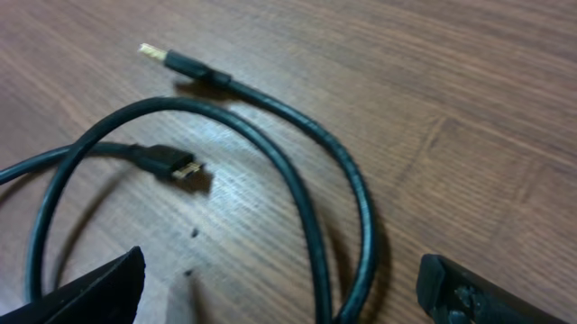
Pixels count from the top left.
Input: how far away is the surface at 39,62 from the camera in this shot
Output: 6.5 in
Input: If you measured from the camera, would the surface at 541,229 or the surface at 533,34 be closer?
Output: the surface at 541,229
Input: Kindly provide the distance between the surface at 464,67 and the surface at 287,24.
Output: 3.4 in
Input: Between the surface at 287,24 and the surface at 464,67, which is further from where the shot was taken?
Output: the surface at 287,24
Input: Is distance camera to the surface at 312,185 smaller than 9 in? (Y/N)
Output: Y
